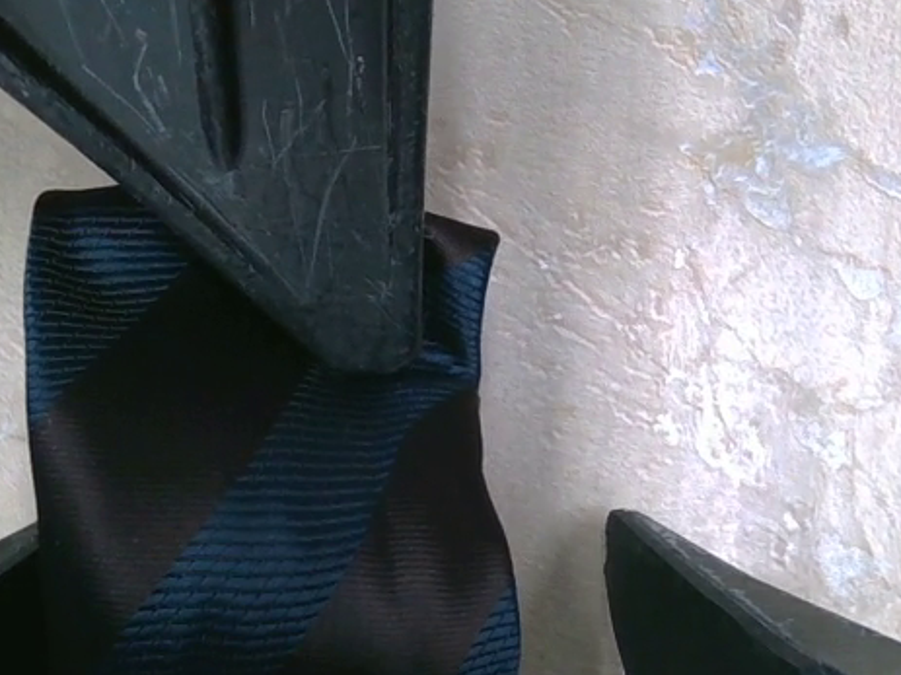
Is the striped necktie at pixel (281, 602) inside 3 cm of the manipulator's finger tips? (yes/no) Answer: No.
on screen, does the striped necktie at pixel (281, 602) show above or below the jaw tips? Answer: Below.
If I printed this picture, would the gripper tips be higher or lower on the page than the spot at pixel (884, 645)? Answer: Higher.
